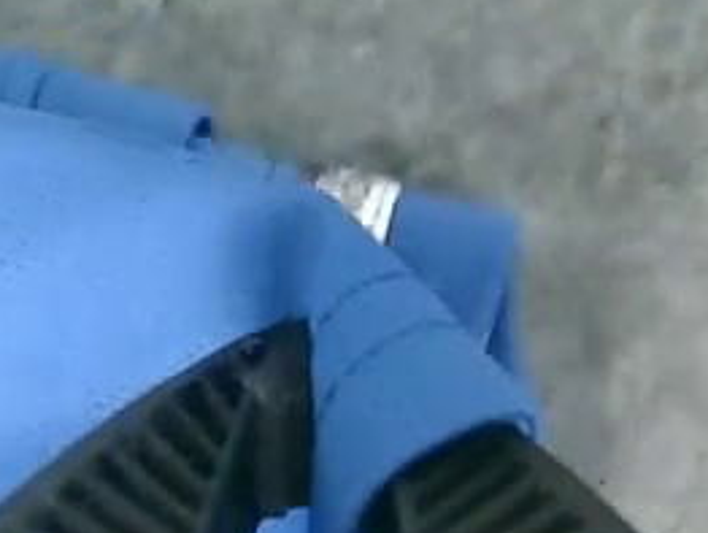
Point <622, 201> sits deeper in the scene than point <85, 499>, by 65 mm.
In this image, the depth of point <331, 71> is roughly 165 mm.
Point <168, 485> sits 108 mm from the camera.
